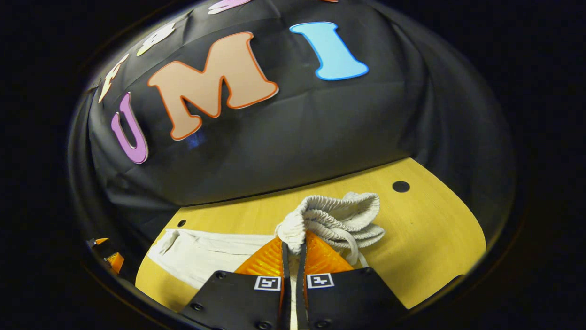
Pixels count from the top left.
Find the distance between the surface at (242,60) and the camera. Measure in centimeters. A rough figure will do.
The depth is 34 cm.

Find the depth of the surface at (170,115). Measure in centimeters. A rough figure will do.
About 36 cm from the camera.

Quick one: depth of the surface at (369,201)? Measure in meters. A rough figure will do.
I'd say 0.18 m.

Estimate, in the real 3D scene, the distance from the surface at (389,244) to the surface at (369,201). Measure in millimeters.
I get 155 mm.

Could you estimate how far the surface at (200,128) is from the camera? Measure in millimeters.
Looks like 423 mm.

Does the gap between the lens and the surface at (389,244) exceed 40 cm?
No

